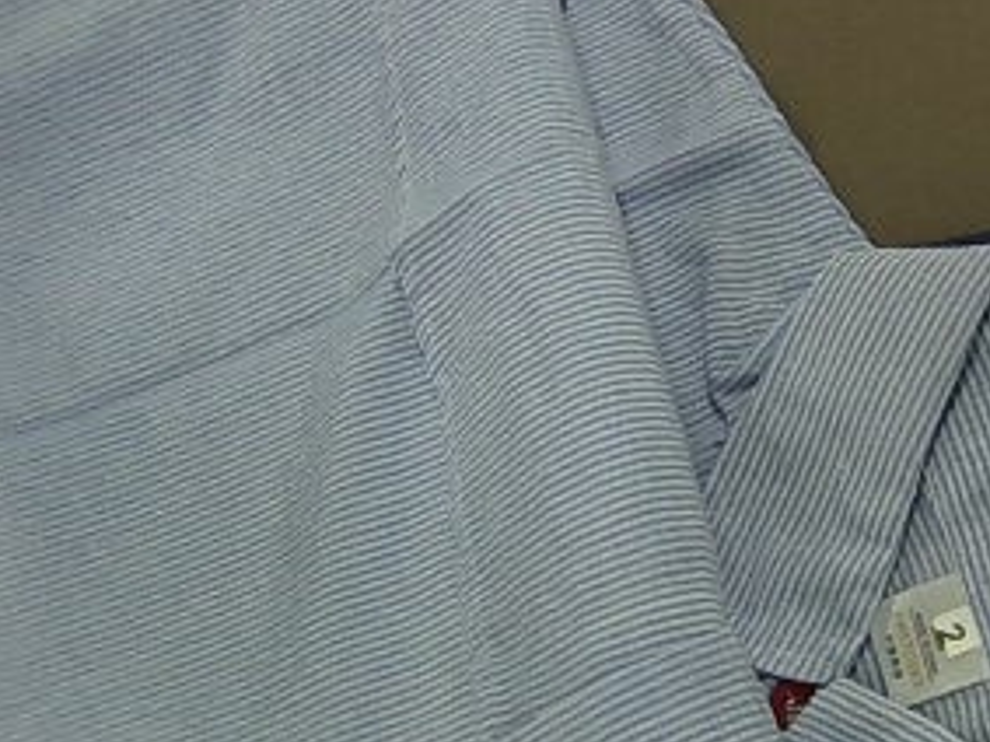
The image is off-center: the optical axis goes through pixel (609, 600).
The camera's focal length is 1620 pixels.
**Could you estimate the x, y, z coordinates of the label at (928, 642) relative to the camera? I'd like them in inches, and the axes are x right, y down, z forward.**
[2.8, 0.4, 14.0]

